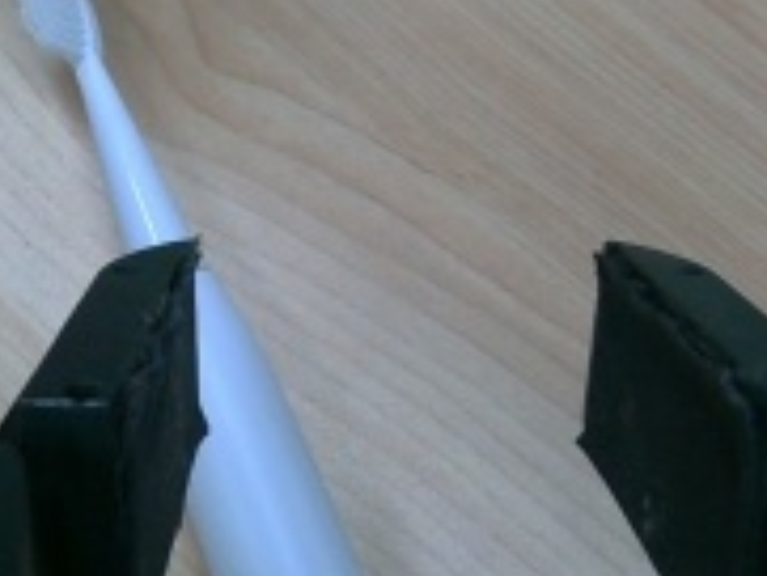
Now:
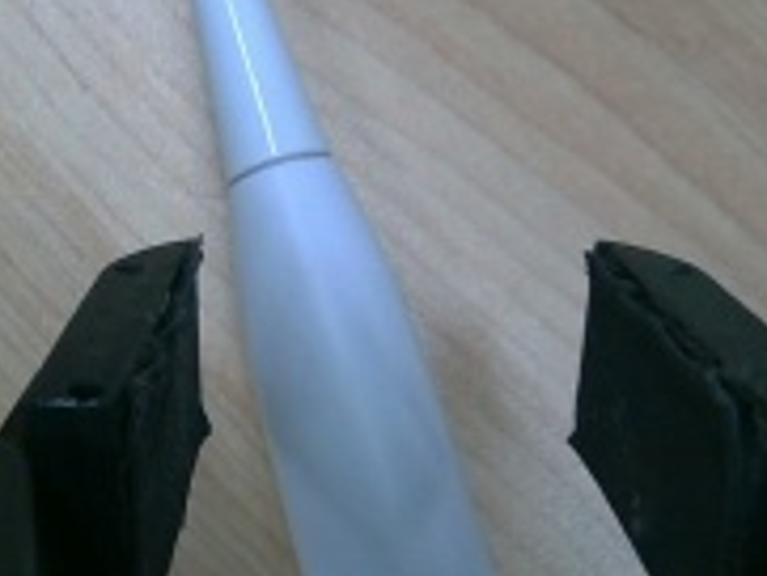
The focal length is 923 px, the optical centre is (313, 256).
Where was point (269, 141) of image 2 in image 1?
hidden
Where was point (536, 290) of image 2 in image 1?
[373, 358]
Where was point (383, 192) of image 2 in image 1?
[254, 299]
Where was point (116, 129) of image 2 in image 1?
[53, 271]
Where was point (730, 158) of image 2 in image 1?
[504, 252]
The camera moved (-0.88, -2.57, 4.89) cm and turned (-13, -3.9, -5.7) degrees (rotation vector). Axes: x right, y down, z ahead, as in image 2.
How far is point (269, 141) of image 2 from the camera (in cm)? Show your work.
Match in image 1: hidden, so can't triangulate
Depth by eye ~ 13.6 cm
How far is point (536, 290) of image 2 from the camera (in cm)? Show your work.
Match in image 1: (373, 358)
Lens distortion: small
With the camera's turn undone = (373, 358) rotated by (13, 3.9, 5.7) degrees = (437, 157)
Disparity in y = 157 - 290 = -133 px
Pixels from centre = 157 - 256 = -99 px
Depth = (focal length * move down - pixels from centre * move ahead) / disparity = (923 * (-2.57) - (-99) * 4.89) / (-133) = (-2372.11 - (-484.11)) / (-133) = -1888 / (-133) = 14.2 cm
